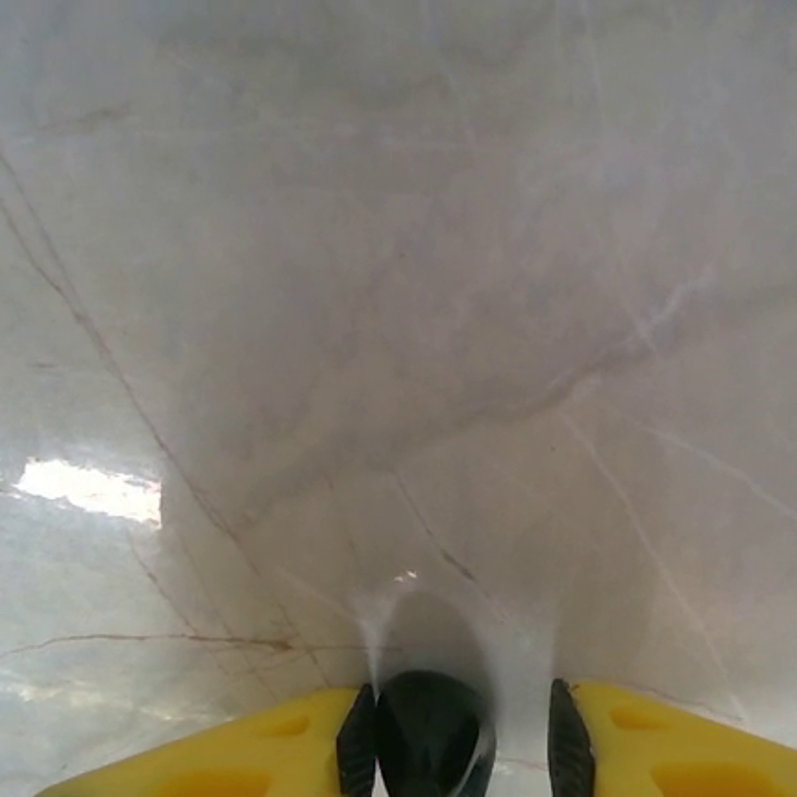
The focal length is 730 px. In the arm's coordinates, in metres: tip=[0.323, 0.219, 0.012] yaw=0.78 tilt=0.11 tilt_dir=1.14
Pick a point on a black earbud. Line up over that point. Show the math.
Black earbud: pixel (424, 731)
Going straight down, the gripper lands at: (457, 720)
Offset right in the picture ≈ -0.004 m
Offset up in the picture ≈ 0.006 m
Picture right, in the arm's axes = (cos(yaw), sin(yaw)) = (cos(0.78), sin(0.78)) = (0.711, 0.703)
Picture up, in the arm's axes = (-sin(yaw), cos(yaw)) = (-0.703, 0.711)
Move = offset right * picture right + offset up * picture up = -0.004 * (0.711, 0.703) + 0.006 * (-0.703, 0.711) = (-0.007, 0.001) m
New position = tip + move = (0.323, 0.219) + (-0.007, 0.001) = (0.316, 0.220) m
Distance to move = sqrt((-0.007)^2 + 0.001^2) = 0.007 m
Lined up to begin with (within 0.02 m)? 0.007 < 0.02, so yes
